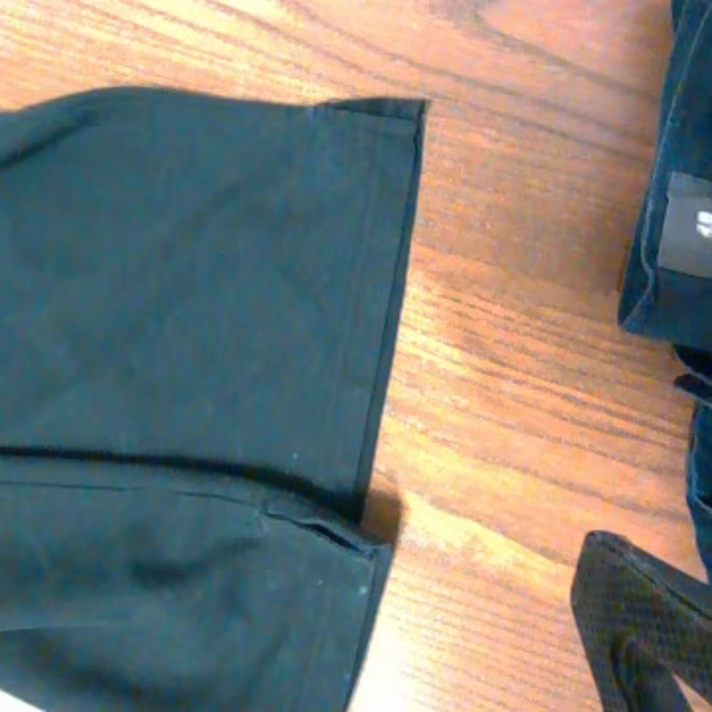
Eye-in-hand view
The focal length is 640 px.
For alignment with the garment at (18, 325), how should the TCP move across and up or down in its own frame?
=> Left by 4.8 inches and down by 1.8 inches.
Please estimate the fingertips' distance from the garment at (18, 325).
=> 10.0 inches.
